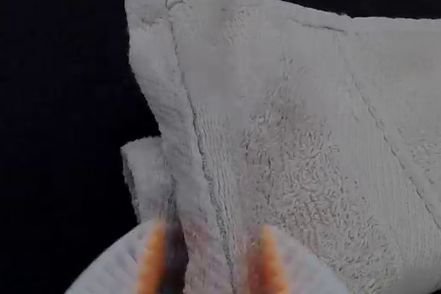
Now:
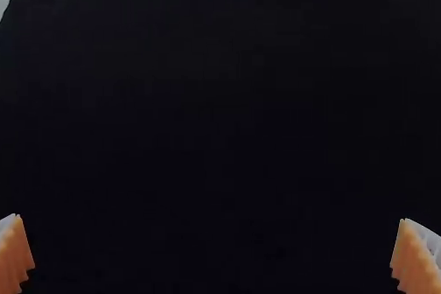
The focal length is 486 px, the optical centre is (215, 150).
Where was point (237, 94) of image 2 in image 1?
out of view
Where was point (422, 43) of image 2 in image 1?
out of view
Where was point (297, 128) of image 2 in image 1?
out of view
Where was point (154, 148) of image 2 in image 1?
out of view
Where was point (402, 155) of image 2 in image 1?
out of view
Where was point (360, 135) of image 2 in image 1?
out of view
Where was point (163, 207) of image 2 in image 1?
out of view
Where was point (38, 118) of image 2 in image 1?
out of view
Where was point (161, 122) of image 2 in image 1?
out of view
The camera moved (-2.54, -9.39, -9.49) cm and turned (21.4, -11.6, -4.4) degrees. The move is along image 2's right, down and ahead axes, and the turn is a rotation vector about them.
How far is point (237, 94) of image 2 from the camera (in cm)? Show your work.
Match in image 1: out of view, so can't triangulate
Estimated depth ≈ 45.7 cm
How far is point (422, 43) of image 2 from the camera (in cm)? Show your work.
Match in image 1: out of view, so can't triangulate
Estimated depth ≈ 54.8 cm
